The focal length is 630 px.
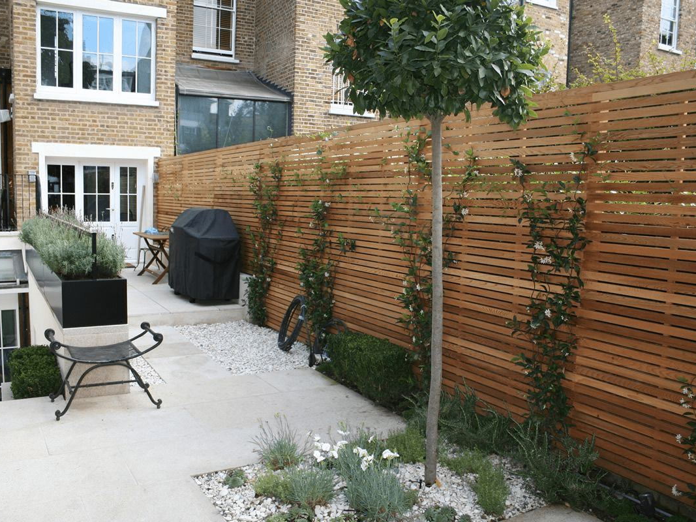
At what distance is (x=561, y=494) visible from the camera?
12.8 ft

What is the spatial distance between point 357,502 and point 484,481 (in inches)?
31.5

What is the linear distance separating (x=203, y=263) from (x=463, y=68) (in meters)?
6.46

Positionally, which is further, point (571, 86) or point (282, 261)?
point (282, 261)

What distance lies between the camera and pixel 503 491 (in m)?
3.74

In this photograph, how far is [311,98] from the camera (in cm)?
1569

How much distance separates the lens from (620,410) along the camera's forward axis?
13.0 ft

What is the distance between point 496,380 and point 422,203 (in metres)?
1.69

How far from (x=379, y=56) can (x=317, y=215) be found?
381 centimetres

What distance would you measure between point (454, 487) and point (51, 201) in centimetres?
1203

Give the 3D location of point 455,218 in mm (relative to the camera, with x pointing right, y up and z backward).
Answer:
(879, 349, -5151)

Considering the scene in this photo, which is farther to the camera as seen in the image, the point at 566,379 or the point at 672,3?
the point at 672,3

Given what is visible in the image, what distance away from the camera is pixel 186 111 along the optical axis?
14.5m

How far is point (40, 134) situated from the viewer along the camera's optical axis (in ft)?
42.7

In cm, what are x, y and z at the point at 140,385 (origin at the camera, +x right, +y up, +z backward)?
(-175, -105, -529)

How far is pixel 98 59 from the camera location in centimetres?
1349

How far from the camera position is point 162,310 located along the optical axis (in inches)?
350

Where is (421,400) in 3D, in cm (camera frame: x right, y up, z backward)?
(60, -114, -515)

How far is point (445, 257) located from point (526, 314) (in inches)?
38.1

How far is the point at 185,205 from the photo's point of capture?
12356 millimetres

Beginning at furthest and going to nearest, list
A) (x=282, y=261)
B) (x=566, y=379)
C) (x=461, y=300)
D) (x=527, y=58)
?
(x=282, y=261)
(x=461, y=300)
(x=566, y=379)
(x=527, y=58)

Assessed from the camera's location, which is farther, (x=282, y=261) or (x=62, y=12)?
(x=62, y=12)

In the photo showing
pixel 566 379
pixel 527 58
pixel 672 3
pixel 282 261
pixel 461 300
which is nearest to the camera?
pixel 527 58
